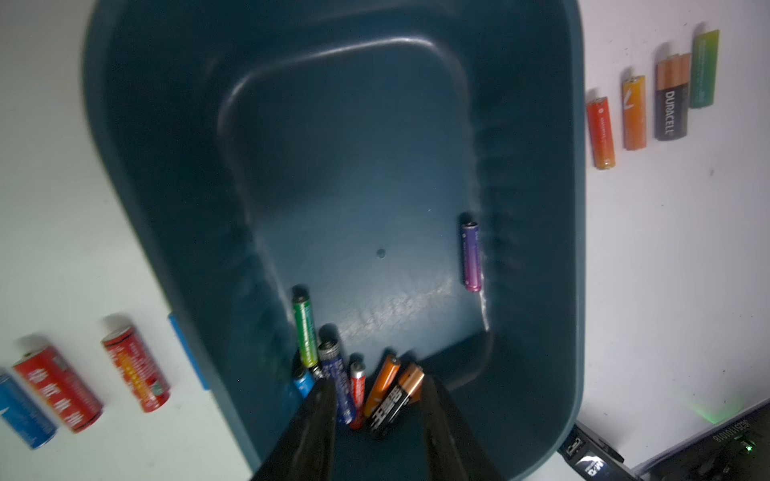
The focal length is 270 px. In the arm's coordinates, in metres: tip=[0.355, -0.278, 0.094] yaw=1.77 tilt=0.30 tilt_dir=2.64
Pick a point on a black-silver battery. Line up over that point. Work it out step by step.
Black-silver battery: pixel (333, 364)
Spot straight below the gripper: (357, 290)
Offset right in the picture ~ -0.018 m
Offset up in the picture ~ -0.039 m
Picture right, in the arm's axes = (cos(yaw), sin(yaw)) = (cos(1.77), sin(1.77)) = (-0.198, 0.980)
Picture up, in the arm's axes = (-sin(yaw), cos(yaw)) = (-0.980, -0.198)
Move = offset right * picture right + offset up * picture up = -0.018 * (-0.198, 0.980) + (-0.039) * (-0.980, -0.198) = (0.042, -0.010) m
New position = tip + move = (0.355, -0.278) + (0.042, -0.010) = (0.397, -0.288) m
Distance to move = sqrt(0.042**2 + (-0.010)**2) = 0.043 m
Lined up already (within 0.02 m)? 0.043 >= 0.02, so no
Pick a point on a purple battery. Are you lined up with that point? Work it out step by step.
Purple battery: pixel (471, 253)
Spot straight below the gripper: (357, 290)
Offset right in the picture ~ 0.074 m
Offset up in the picture ~ 0.021 m
Picture right, in the arm's axes = (cos(yaw), sin(yaw)) = (cos(1.77), sin(1.77)) = (-0.198, 0.980)
Picture up, in the arm's axes = (-sin(yaw), cos(yaw)) = (-0.980, -0.198)
Move = offset right * picture right + offset up * picture up = 0.074 * (-0.198, 0.980) + 0.021 * (-0.980, -0.198) = (-0.035, 0.068) m
New position = tip + move = (0.355, -0.278) + (-0.035, 0.068) = (0.320, -0.210) m
Distance to move = sqrt((-0.035)**2 + 0.068**2) = 0.076 m
Lined up (within 0.02 m)? 0.076 >= 0.02, so no
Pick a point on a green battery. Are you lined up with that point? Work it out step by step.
Green battery: pixel (303, 311)
Spot straight below the gripper: (357, 290)
Offset right in the picture ~ -0.034 m
Offset up in the picture ~ -0.006 m
Picture right, in the arm's axes = (cos(yaw), sin(yaw)) = (cos(1.77), sin(1.77)) = (-0.198, 0.980)
Picture up, in the arm's axes = (-sin(yaw), cos(yaw)) = (-0.980, -0.198)
Move = offset right * picture right + offset up * picture up = -0.034 * (-0.198, 0.980) + (-0.006) * (-0.980, -0.198) = (0.013, -0.032) m
New position = tip + move = (0.355, -0.278) + (0.013, -0.032) = (0.368, -0.310) m
Distance to move = sqrt(0.013**2 + (-0.032)**2) = 0.035 m
Lined up (within 0.02 m)? 0.035 >= 0.02, so no
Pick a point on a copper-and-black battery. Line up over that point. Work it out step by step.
Copper-and-black battery: pixel (389, 409)
Spot straight below the gripper: (357, 290)
Offset right in the picture ~ 0.017 m
Offset up in the picture ~ -0.074 m
Picture right, in the arm's axes = (cos(yaw), sin(yaw)) = (cos(1.77), sin(1.77)) = (-0.198, 0.980)
Picture up, in the arm's axes = (-sin(yaw), cos(yaw)) = (-0.980, -0.198)
Move = offset right * picture right + offset up * picture up = 0.017 * (-0.198, 0.980) + (-0.074) * (-0.980, -0.198) = (0.069, 0.031) m
New position = tip + move = (0.355, -0.278) + (0.069, 0.031) = (0.424, -0.247) m
Distance to move = sqrt(0.069**2 + 0.031**2) = 0.076 m
Lined up already (within 0.02 m)? 0.076 >= 0.02, so no
